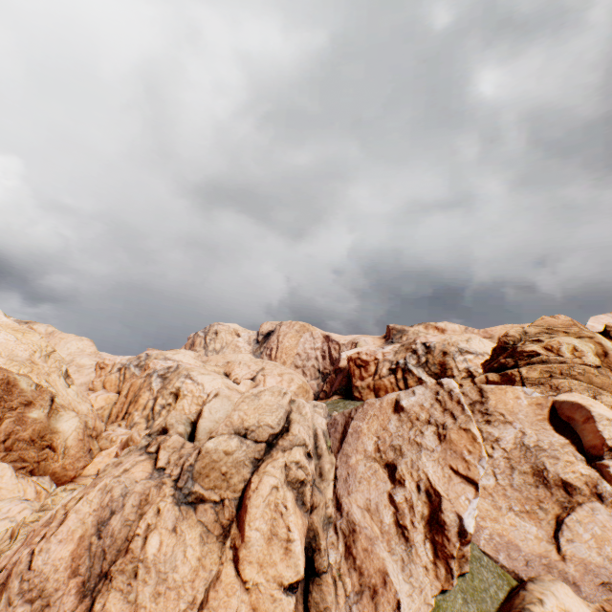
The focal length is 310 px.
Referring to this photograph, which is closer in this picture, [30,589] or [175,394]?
[30,589]

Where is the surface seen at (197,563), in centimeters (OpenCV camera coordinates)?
(-311, 738, 876)

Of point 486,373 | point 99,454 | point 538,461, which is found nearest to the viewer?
point 538,461

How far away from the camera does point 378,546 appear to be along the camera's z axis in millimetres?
9336

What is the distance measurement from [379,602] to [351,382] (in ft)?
220

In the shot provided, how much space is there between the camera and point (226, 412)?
14617 mm

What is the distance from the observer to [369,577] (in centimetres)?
893

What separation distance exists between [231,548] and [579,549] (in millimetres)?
10099

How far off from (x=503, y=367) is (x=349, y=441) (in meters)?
9.54

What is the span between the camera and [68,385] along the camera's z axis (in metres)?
41.1

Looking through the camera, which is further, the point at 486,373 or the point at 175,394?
the point at 175,394

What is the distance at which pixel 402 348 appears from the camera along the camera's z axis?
225 feet

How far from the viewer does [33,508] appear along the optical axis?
19.4 metres

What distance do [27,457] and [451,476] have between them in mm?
38216

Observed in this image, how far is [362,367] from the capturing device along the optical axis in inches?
2837

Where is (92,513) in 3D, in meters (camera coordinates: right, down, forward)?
(-7.00, 6.81, 10.02)

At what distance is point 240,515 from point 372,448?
5148mm

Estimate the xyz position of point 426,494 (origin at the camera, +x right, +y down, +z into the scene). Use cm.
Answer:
(384, 604, 978)

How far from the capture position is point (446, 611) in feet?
27.3

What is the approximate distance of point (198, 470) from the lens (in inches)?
431

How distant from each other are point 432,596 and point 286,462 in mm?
5377

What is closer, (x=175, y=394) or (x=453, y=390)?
(x=453, y=390)

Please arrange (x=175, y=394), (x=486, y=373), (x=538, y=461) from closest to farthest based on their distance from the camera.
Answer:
1. (x=538, y=461)
2. (x=486, y=373)
3. (x=175, y=394)
